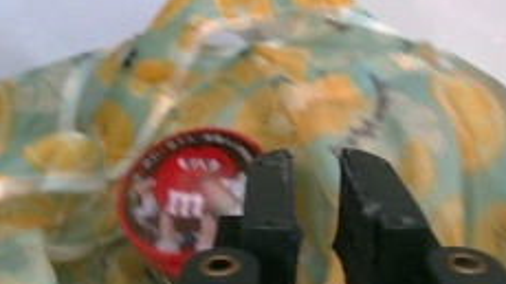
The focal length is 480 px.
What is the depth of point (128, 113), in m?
0.24
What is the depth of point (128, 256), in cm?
22.5
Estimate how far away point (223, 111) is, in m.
0.22
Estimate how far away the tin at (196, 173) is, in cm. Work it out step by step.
Actual size ≈ 6.3 cm
Edges: (137, 249), (231, 130)
Size in the image = √((231 − 137)² + (249 − 130)²) = 152 px
Distance from the camera = focal length × actual size / size in the image = 480 × 6.3 / 152 = 19.9 cm
